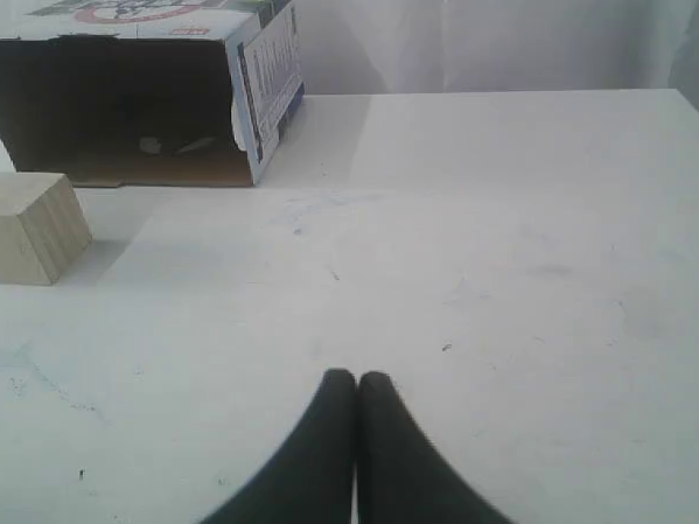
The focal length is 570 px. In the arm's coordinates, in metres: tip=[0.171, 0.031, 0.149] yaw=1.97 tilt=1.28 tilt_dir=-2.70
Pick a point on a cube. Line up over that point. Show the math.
Cube: pixel (29, 226)
Where the gripper would land: below the picture
Gap right in the picture ≈ -0.237 m
Gap up in the picture ≈ 0.256 m
Picture right, in the arm's axes = (cos(yaw), sin(yaw)) = (cos(1.97), sin(1.97)) = (-0.389, 0.921)
Picture up, in the arm's axes = (-sin(yaw), cos(yaw)) = (-0.921, -0.389)
Move = gap right · picture right + gap up · picture up = -0.237 · (-0.389, 0.921) + 0.256 · (-0.921, -0.389) = (-0.144, -0.318) m
Target = tip + move = (0.171, 0.031) + (-0.144, -0.318) = (0.027, -0.287) m
Length of the move = √((-0.144)² + (-0.318)²) = 0.349 m
Lined up before the move (within 0.02 m)? 0.349 ≥ 0.02, so no
